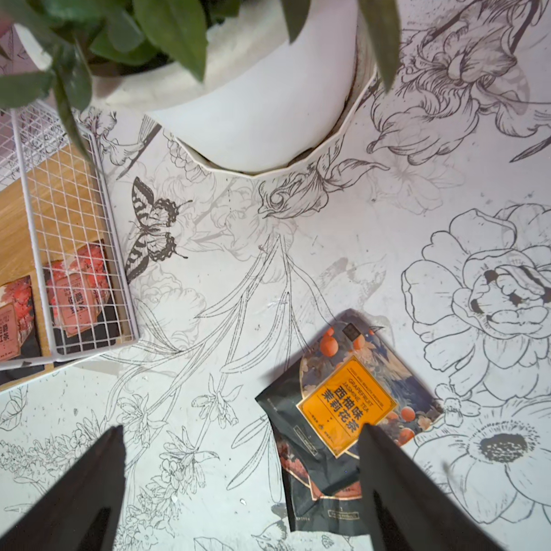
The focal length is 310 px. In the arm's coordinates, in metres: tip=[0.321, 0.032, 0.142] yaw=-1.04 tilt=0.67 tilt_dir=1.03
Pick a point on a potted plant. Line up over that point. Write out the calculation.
Potted plant: at (238, 71)
Spot straight below the gripper: (307, 372)
Gap right in the image ≈ 0.000 m
Gap up in the image ≈ 0.113 m
Image right, in the arm's axes = (cos(yaw), sin(yaw)) = (cos(-1.04), sin(-1.04)) = (0.506, -0.862)
Image up, in the arm's axes = (-sin(yaw), cos(yaw)) = (0.862, 0.506)
Move = gap right · image right + gap up · image up = 0.000 · (0.506, -0.862) + 0.113 · (0.862, 0.506) = (0.097, 0.057) m
Goal = tip + move = (0.321, 0.032) + (0.097, 0.057) = (0.418, 0.089) m
Length of the move = √(0.097² + 0.057²) = 0.113 m
Lined up before moving (within 0.02 m)? 0.113 ≥ 0.02, so no
